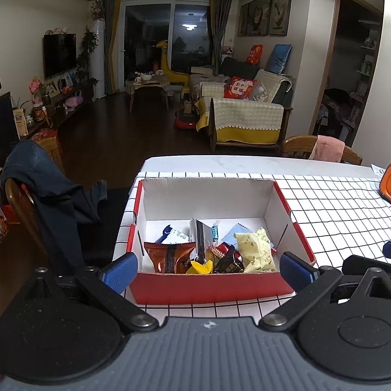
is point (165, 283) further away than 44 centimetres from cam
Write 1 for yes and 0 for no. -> 0
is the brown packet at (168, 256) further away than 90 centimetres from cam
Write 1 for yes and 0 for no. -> 0
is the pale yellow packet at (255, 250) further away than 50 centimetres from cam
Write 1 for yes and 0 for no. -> 0
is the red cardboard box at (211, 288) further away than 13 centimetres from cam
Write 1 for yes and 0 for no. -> 1
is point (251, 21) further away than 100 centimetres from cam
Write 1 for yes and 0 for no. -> 1
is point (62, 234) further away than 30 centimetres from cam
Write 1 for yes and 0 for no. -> 1
